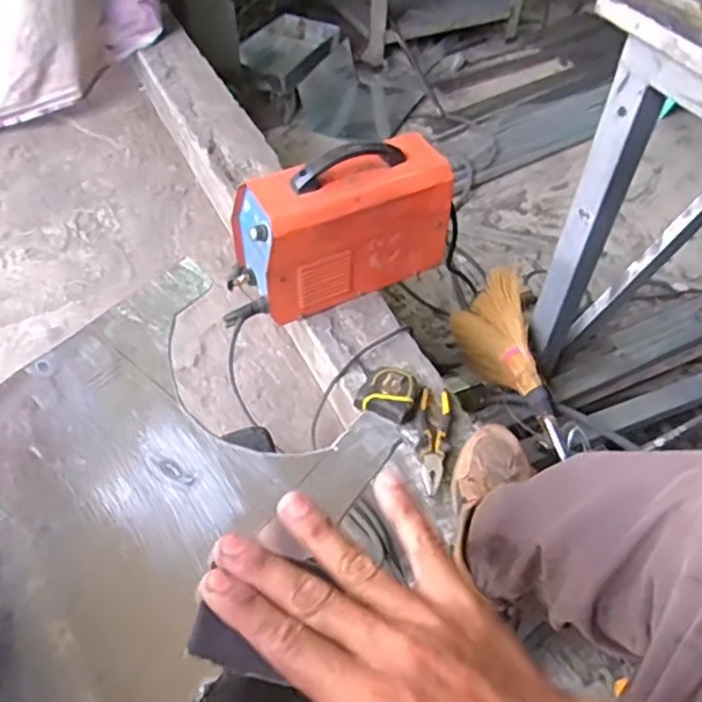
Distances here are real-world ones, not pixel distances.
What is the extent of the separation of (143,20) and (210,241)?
0.67 metres

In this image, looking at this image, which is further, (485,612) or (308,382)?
(308,382)

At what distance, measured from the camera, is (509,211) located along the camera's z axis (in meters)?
1.89

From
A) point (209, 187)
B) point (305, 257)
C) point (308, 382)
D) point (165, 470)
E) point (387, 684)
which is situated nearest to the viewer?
point (387, 684)

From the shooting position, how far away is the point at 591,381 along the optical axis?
1.27 meters

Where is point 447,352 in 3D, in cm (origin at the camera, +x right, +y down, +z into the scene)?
(22.0, 0.4, 150.4)

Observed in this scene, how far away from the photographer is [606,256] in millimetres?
1811

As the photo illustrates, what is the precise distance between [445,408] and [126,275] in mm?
710

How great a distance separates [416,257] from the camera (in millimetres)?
1130

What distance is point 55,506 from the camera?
0.31 metres

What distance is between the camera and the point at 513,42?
2548mm

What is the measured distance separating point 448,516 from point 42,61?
1.36 m

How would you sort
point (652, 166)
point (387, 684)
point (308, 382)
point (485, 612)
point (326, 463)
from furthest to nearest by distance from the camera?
point (652, 166), point (308, 382), point (326, 463), point (485, 612), point (387, 684)

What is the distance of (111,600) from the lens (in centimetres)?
30.2

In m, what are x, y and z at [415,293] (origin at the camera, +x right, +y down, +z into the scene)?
(0.164, -0.146, 1.681)

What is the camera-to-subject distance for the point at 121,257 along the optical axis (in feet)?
4.42

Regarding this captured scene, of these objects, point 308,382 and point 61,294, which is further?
point 61,294

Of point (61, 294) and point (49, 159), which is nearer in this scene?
point (61, 294)

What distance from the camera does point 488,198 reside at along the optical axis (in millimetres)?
1908

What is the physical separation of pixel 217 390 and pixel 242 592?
0.84 meters

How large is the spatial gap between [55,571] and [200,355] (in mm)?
899

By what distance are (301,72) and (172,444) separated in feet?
7.31

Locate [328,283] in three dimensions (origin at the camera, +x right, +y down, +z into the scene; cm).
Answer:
(-3.6, -10.9, 105.8)
